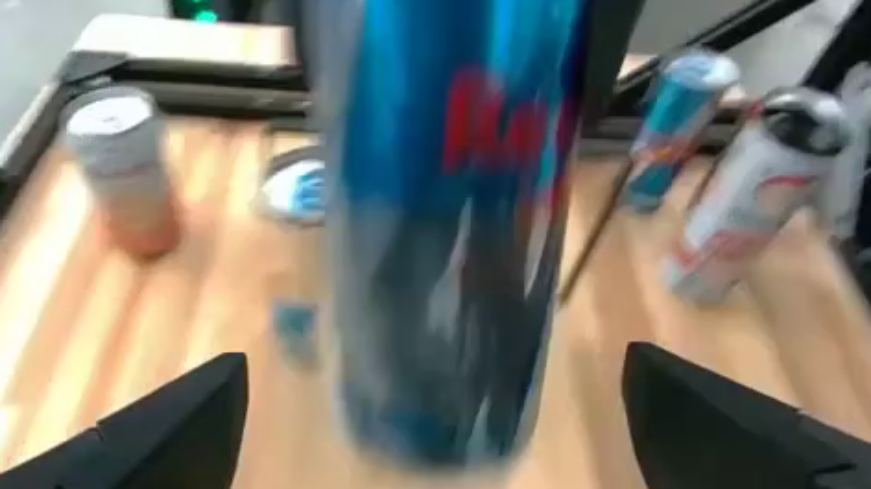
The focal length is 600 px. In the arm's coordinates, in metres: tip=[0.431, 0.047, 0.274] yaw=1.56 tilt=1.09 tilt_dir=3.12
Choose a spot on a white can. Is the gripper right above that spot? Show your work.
White can: pixel (113, 126)
Where the gripper would land: below the image
Error right in the image: about -0.179 m
Error up in the image: about 0.284 m
Image right, in the arm's axes = (cos(yaw), sin(yaw)) = (cos(1.56), sin(1.56)) = (0.011, 1.000)
Image up, in the arm's axes = (-sin(yaw), cos(yaw)) = (-1.000, 0.011)
Move = error right * image right + error up * image up = -0.179 * (0.011, 1.000) + 0.284 * (-1.000, 0.011) = (-0.286, -0.176) m
Target = tip + move = (0.431, 0.047) + (-0.286, -0.176) = (0.145, -0.129) m
Length of the move = sqrt((-0.286)^2 + (-0.176)^2) = 0.336 m
Lined up (within 0.02 m)? 0.336 >= 0.02, so no
